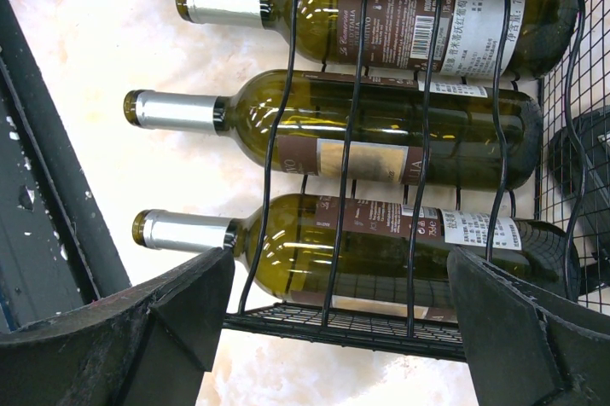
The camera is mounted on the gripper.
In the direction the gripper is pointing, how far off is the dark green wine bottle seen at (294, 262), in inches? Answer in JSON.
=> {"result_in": 1.8}
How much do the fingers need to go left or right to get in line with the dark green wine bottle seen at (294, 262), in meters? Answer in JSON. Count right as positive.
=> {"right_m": -0.029}
